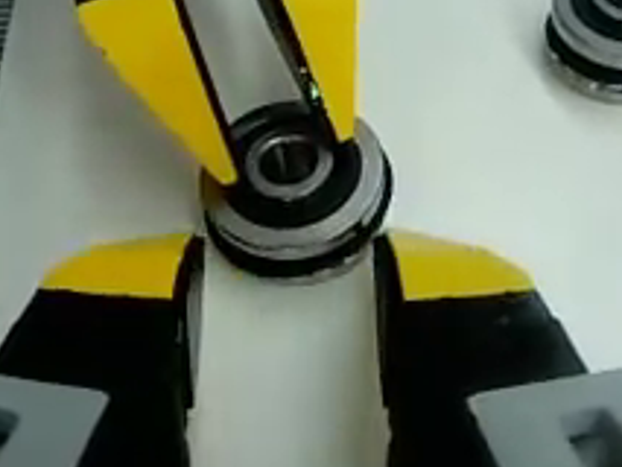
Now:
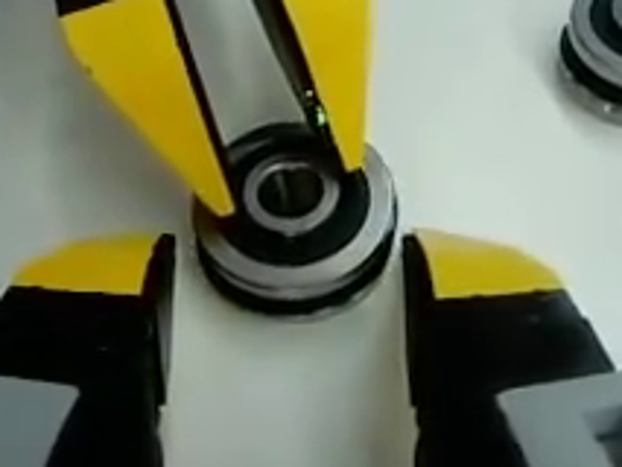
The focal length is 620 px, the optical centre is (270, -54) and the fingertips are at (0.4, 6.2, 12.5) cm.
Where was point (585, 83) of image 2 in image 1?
[569, 63]
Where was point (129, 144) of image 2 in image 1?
[143, 122]
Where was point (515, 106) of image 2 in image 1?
[499, 85]
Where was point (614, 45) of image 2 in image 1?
[595, 26]
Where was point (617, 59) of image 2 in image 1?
[598, 39]
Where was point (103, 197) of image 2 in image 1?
[122, 178]
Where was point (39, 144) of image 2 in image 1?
[61, 129]
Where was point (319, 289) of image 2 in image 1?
[316, 249]
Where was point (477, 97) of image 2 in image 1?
[463, 76]
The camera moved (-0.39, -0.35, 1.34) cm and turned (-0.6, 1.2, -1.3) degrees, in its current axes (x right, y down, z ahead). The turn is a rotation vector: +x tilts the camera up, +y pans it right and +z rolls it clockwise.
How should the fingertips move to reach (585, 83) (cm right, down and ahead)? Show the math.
Match in image 1: (569, 63)
Lens distortion: too large to triangulate
Estimated depth ≈ 14.1 cm
Right of the camera ≈ 8.0 cm
Down from the camera ≈ 3.5 cm
Offset = (right, down, depth) - fingertips = (8.0, 3.5, 14.1) - (0.4, 6.2, 12.5) = (7.6, -2.7, 1.6) cm
Would the fingertips close on that exact spot? no
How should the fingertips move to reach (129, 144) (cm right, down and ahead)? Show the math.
Match in image 1: (143, 122)
Lens distortion: too large to triangulate
Estimated depth ≈ 15.6 cm
Right of the camera ≈ -3.7 cm
Down from the camera ≈ 5.3 cm
Offset = (right, down, depth) - fingertips = (-3.7, 5.3, 15.6) - (0.4, 6.2, 12.5) = (-4.1, -0.9, 3.1) cm
Would the fingertips close on that exact spot? no
